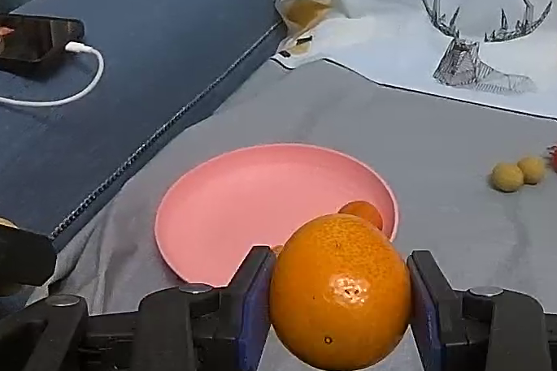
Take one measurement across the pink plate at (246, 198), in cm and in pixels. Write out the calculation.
Actual size ~ 19.7 cm
Opposite edges: (155, 238), (379, 176)
Size in the image = sqrt((379 - 155)**2 + (238 - 176)**2) = 232 px
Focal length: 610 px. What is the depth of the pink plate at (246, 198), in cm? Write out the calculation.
Depth = focal length * actual size / size in the image = 610 * 19.7 / 232 = 51.8 cm
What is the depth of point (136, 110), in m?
0.541
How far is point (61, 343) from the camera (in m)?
0.077
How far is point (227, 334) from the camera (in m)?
0.094
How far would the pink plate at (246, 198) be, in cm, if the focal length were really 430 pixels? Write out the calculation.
Depth = focal length * actual size / size in the image = 430 * 19.7 / 232 = 36.5 cm
